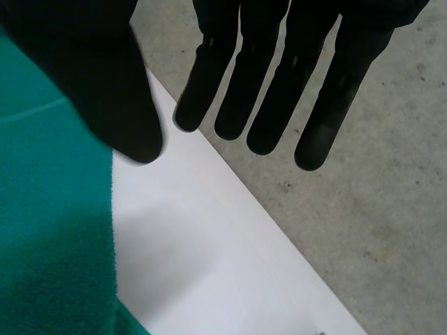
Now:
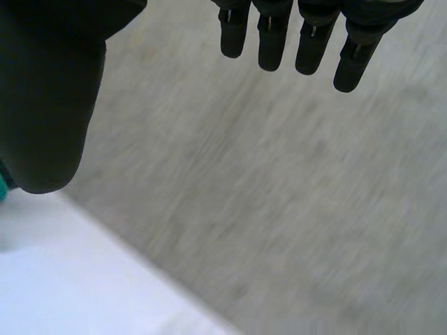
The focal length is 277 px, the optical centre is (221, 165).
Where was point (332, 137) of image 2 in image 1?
[438, 62]
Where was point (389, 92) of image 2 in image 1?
out of view
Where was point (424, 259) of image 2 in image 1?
out of view
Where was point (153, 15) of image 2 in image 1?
out of view
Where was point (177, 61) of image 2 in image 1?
out of view
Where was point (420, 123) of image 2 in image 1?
out of view
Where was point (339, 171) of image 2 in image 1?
[429, 100]
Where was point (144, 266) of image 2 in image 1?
[208, 145]
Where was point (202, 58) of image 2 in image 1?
out of view
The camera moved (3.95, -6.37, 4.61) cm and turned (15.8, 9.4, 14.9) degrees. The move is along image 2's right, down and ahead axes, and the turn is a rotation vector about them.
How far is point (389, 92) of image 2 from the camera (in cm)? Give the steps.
In image 1: out of view, so can't triangulate
Depth ≈ 51.1 cm
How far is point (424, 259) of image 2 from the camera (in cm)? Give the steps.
In image 1: out of view, so can't triangulate
Depth ≈ 46.3 cm
